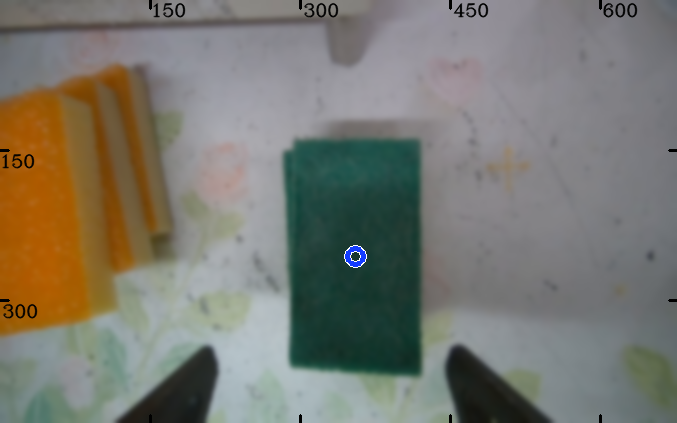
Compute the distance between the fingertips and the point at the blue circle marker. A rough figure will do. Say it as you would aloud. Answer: Five centimetres.
